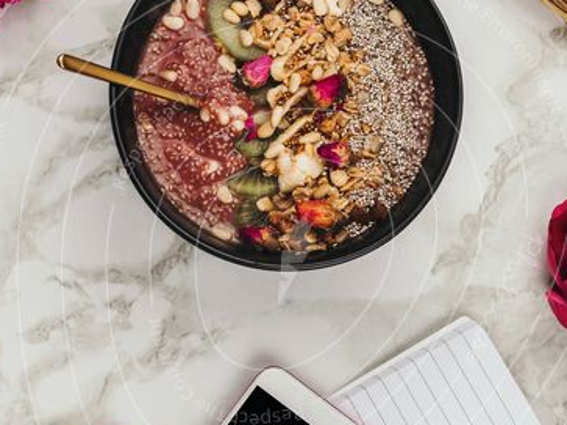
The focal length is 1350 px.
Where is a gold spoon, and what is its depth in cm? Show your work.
Pixel: (124, 80)
Edges: (58, 58), (200, 105)
Size in the image = √((200 - 58)² + (105 - 58)²) = 150 px
Actual size ≈ 6.0 cm
Depth = focal length · actual size / size in the image = 1350 · 6.0 / 150 = 54.0 cm
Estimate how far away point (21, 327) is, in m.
0.619
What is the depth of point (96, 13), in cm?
61.6
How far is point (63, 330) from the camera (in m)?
0.619
